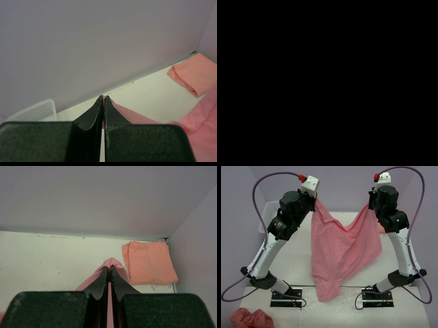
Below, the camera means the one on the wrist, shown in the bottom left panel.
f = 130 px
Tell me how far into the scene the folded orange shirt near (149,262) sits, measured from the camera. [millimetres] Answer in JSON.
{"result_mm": 648}
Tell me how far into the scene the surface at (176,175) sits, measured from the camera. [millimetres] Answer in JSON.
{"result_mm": 444}
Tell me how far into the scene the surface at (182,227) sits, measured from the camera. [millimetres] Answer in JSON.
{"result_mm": 659}
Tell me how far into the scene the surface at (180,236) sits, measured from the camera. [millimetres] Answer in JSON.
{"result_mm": 676}
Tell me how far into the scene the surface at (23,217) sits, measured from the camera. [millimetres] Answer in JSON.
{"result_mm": 615}
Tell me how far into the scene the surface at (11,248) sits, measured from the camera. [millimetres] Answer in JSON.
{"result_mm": 636}
